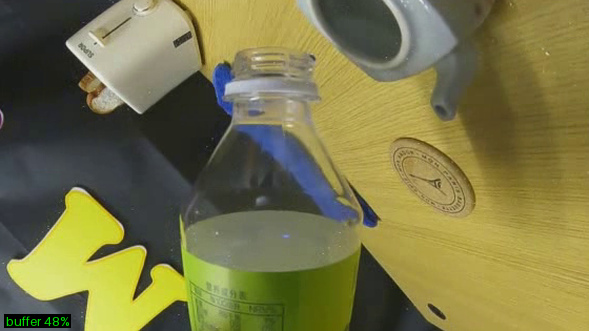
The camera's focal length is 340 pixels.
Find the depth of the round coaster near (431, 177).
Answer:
around 28.0 cm
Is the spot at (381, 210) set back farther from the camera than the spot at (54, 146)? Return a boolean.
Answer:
false
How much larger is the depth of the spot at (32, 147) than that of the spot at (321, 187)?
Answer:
around 42.3 cm
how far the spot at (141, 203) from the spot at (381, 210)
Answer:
around 42.2 cm
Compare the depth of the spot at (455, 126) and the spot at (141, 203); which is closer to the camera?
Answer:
the spot at (455, 126)
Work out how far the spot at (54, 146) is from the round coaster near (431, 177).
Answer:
around 63.8 cm
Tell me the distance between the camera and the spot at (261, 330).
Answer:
around 8.3 cm
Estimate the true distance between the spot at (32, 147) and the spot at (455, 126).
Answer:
around 69.5 cm
